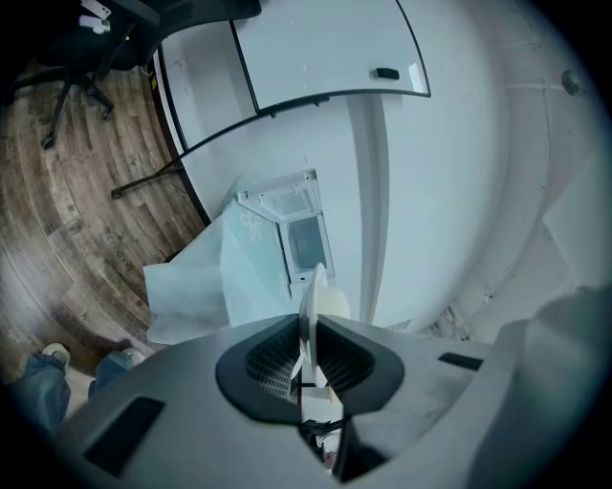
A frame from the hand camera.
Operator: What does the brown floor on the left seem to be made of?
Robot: It seems to be made of wood or wood-look planks.
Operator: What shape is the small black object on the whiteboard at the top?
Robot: A rounded rectangle
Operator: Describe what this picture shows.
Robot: A wide-angle view from a gripper holding a pale object near an open white microwave, with a whiteboard, an office chair, a wood-look floor and someone's feet also in view.
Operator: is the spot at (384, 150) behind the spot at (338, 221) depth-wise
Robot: no
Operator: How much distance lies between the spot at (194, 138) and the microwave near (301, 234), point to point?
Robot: 1024 mm
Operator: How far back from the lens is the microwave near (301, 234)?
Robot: 785 mm
